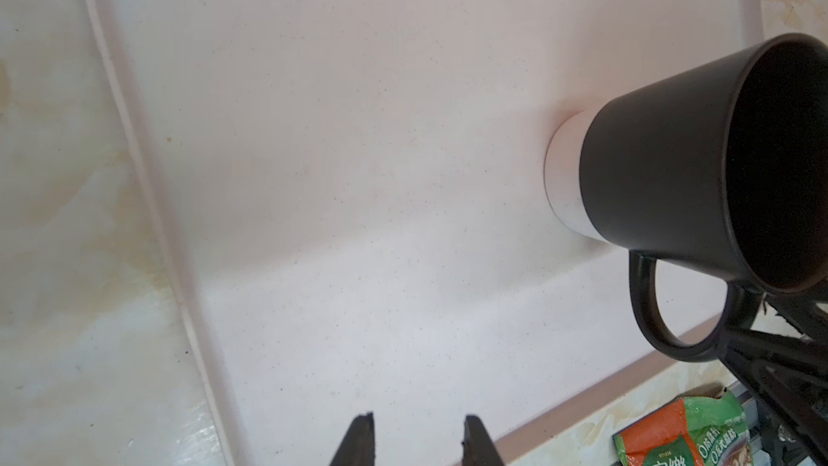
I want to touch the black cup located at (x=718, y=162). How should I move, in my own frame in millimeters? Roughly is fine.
97 mm right, 40 mm up, 60 mm forward
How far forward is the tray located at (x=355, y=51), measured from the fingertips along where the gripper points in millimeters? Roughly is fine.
about 136 mm
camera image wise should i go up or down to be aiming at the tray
up
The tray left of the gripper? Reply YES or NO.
YES
